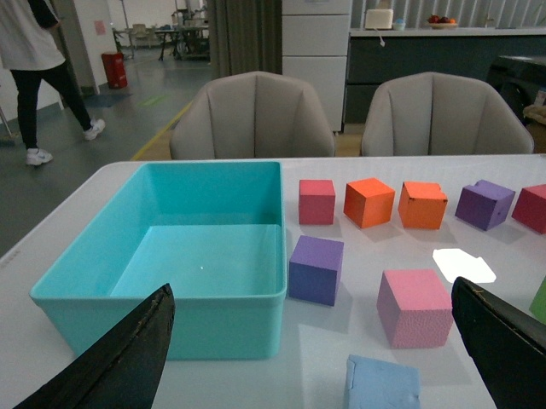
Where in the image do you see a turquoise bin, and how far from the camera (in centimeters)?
(223, 327), 32.4 cm
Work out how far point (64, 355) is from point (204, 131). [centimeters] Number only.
75.1
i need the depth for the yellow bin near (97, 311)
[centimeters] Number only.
yellow bin not visible
